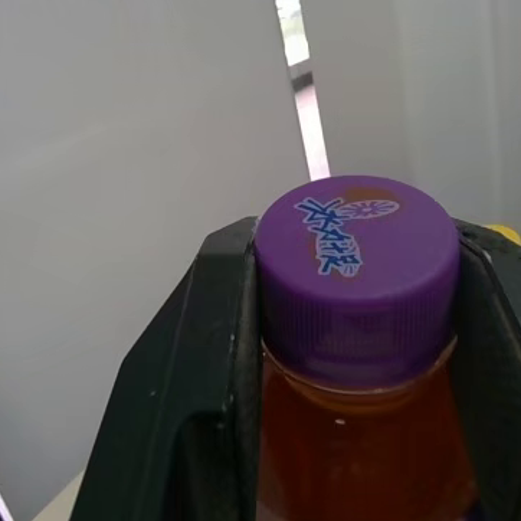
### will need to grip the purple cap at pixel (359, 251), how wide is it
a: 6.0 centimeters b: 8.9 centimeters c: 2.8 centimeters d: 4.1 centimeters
c

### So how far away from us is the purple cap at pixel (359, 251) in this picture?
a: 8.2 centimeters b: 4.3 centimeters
a

